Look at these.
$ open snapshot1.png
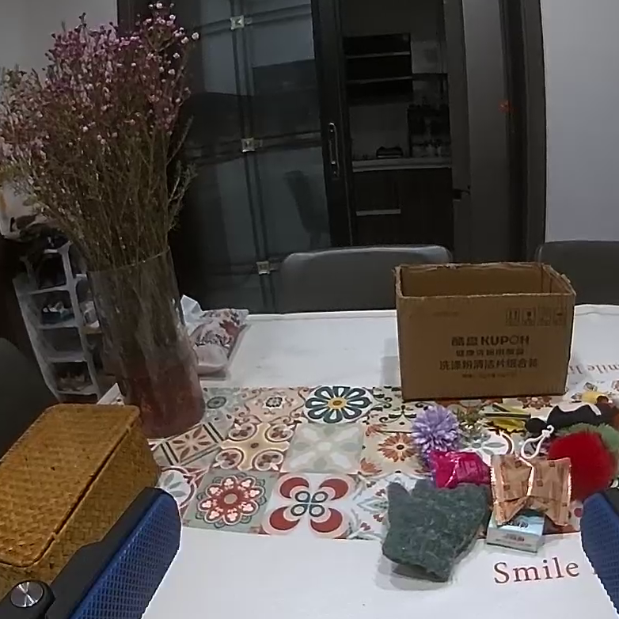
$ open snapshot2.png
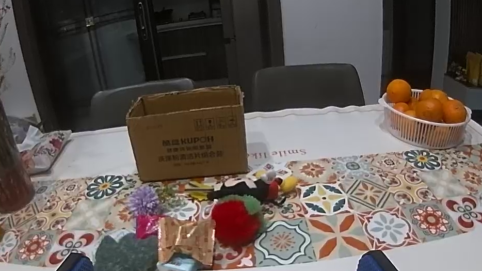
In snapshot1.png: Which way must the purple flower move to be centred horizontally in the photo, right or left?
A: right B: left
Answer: B: left
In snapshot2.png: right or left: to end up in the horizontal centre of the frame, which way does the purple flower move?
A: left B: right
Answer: B: right
